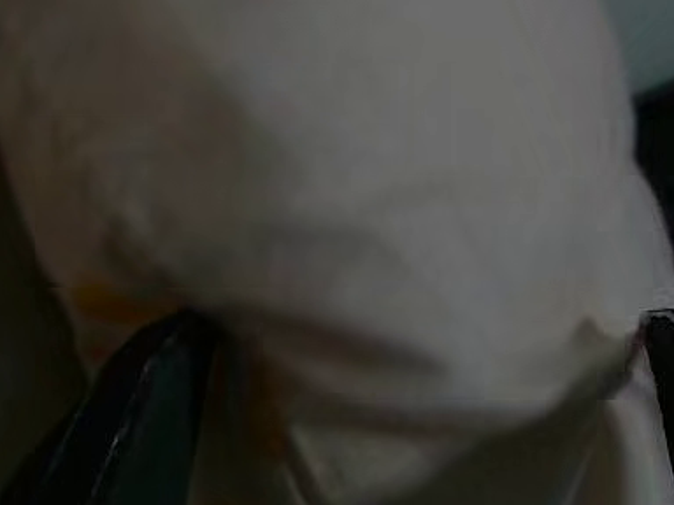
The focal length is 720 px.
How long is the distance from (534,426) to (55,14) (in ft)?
0.259

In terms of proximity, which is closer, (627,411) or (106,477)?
(106,477)

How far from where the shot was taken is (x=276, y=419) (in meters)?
0.091

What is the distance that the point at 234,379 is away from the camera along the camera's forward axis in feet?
0.306

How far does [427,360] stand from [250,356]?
22mm

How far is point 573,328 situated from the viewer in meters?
0.101

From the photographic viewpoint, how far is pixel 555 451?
97 millimetres

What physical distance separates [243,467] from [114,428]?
2.4 centimetres

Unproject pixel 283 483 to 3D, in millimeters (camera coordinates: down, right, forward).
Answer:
(29, -7, 92)

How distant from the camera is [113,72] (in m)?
0.084

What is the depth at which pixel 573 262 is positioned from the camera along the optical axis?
0.103m

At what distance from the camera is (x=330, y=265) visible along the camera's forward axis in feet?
0.274

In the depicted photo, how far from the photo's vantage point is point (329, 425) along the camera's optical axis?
0.297ft

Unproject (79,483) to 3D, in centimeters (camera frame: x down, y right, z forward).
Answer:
(2.2, -2.5, 7.1)

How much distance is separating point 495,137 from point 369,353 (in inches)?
1.29

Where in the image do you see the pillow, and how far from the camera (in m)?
(339, 155), 0.081 m
